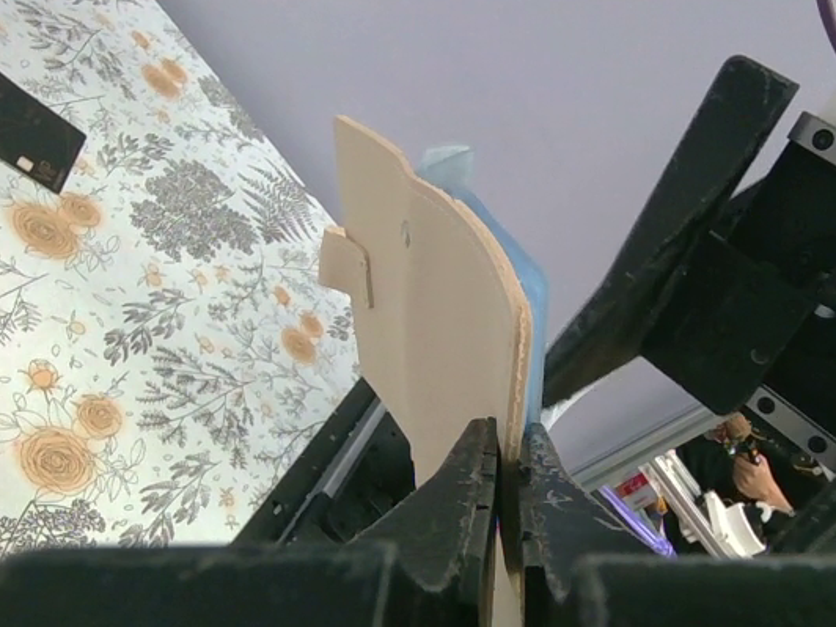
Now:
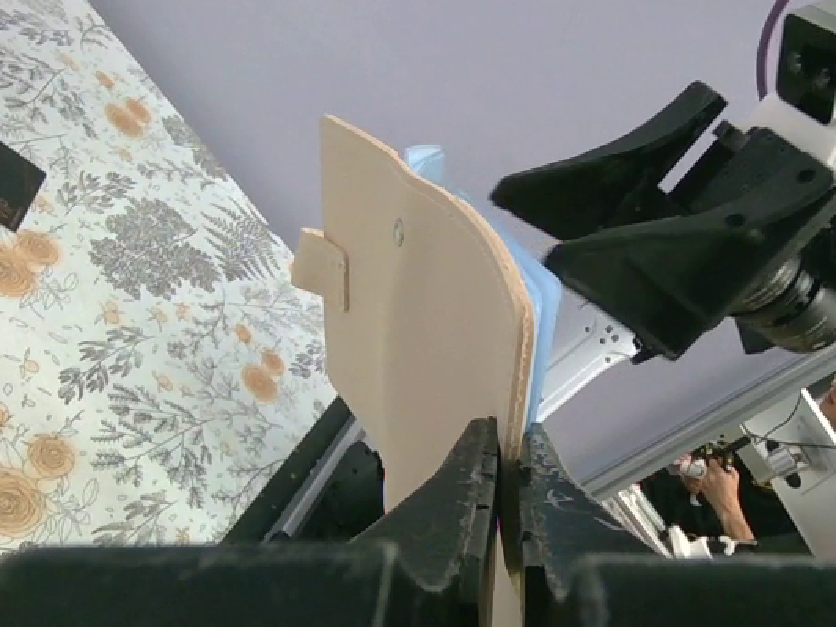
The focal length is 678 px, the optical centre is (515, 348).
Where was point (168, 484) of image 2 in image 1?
[212, 445]
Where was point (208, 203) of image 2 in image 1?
[245, 165]
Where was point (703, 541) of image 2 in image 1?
[739, 507]
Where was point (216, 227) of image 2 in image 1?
[253, 188]
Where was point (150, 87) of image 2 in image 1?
[185, 47]
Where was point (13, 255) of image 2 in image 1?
[57, 217]
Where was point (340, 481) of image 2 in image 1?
[379, 444]
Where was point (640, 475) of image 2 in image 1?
[676, 442]
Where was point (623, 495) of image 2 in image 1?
[659, 461]
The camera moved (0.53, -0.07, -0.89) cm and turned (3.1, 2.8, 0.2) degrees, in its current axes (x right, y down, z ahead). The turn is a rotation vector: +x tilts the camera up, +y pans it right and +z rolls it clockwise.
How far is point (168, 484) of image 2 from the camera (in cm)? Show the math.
In image 1: (212, 445)
Lens distortion: small
Corrected for the turn = (212, 445) rotated by (-3.1, -2.8, -0.2) degrees = (169, 487)
Shift in y = 487 − 484 = 3 px, too small to triangulate
Depth ≈ 46.6 cm
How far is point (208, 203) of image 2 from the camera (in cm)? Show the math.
In image 1: (245, 165)
Lens distortion: small
Corrected for the turn = (245, 165) rotated by (-3.1, -2.8, -0.2) degrees = (209, 201)
Shift in y = 201 − 203 = -2 px, too small to triangulate
Depth ≈ 71.4 cm
